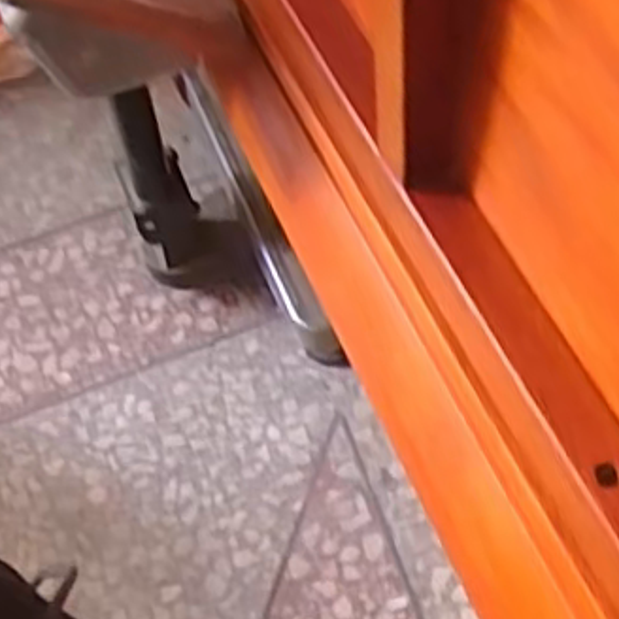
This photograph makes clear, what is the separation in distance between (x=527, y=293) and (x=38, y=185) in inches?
27.24

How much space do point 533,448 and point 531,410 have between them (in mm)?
18

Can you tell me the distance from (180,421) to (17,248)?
0.804ft

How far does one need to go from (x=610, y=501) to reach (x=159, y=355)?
570 millimetres

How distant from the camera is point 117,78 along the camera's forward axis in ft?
2.00

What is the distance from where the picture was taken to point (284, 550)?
2.693ft

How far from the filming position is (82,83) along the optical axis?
61.1 centimetres

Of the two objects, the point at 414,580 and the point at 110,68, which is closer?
the point at 110,68

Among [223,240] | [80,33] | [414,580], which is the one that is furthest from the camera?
[223,240]

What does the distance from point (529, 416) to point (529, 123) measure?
116mm

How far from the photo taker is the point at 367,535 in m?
0.82

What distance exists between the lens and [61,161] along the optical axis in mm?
1039

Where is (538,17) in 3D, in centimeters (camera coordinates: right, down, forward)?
(8.0, -10.2, 36.7)

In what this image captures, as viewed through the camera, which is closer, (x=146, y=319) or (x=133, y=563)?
(x=133, y=563)

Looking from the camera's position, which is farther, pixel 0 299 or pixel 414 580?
pixel 0 299

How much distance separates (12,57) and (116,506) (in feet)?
1.61

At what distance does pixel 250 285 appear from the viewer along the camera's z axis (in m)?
0.93

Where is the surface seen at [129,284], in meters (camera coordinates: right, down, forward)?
(-0.163, -0.023, 0.962)

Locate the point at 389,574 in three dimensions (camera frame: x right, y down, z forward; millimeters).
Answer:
(59, 195, 802)

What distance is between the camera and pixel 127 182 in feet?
2.81

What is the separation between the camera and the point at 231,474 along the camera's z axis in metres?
0.85

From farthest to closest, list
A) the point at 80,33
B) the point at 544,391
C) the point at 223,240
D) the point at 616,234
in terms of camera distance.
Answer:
the point at 223,240 > the point at 80,33 > the point at 544,391 > the point at 616,234

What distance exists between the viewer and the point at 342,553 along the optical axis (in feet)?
2.67
